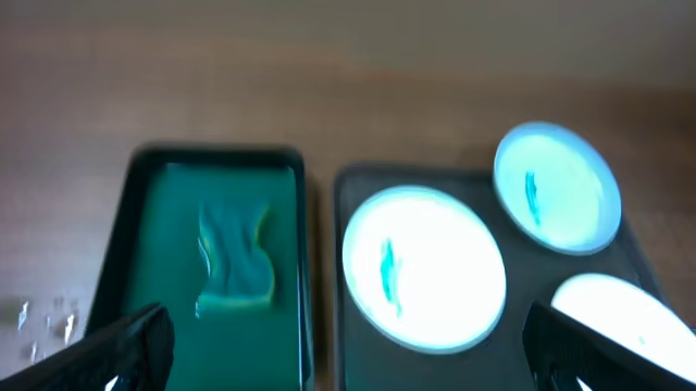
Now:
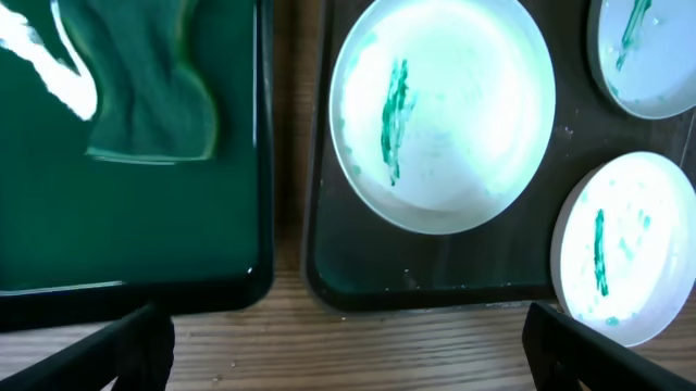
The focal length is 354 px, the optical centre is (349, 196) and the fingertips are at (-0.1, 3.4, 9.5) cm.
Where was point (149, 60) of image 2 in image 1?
[241, 246]
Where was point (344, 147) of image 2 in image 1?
[358, 294]
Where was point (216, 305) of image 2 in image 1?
out of view
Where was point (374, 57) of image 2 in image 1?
[368, 238]
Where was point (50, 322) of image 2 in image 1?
out of view
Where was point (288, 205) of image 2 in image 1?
[323, 341]
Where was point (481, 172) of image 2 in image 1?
[457, 300]
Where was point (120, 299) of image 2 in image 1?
out of view
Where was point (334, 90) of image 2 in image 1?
[345, 256]
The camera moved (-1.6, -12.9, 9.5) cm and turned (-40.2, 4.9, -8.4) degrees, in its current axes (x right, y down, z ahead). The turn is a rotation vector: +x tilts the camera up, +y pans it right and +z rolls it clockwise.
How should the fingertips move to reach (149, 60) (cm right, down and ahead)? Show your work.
Same point in image 1: (241, 246)
Lens distortion: small
Corrected for the turn = (241, 246) rotated by (40.2, -4.9, 8.4) degrees = (195, -54)
Parallax in y = -54 - 60 = -114 px
Pixels from centre = -54 - 196 = -250 px
Depth = (focal length * move down - pixels from centre * move ahead) / parallax = (354 * (-12.9) - (-250) * 9.5) / (-114) = (-4566.6 - (-2375)) / (-114) = -2191.6 / (-114) = 19.2 cm
Right of the camera: about -11.0 cm
Down from the camera: about -7.5 cm
From the fingertips = (right, down, depth) - fingertips = (-11.0, -7.5, 19.2) - (-0.1, 3.4, 9.5) = (-10.9, -10.9, 9.7) cm
Is that point where the fingertips would close? no
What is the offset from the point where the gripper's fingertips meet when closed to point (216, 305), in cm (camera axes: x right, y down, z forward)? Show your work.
Same point in image 1: out of view, so can't triangulate
Depth by eye: about 22.8 cm
Right of the camera = (x - centre x) * depth / focal length = (216 - 349) * 22.8 / 354 = -8.6 cm
Down from the camera = (y - centre y) * depth / focal length = (305 - 196) * 22.8 / 354 = 7.0 cm
From the fingertips = (right, down, depth) - fingertips = (-8.6, 7.0, 22.8) - (-0.1, 3.4, 9.5) = (-8.5, 3.6, 13.3) cm
Is that point where the fingertips would close? no
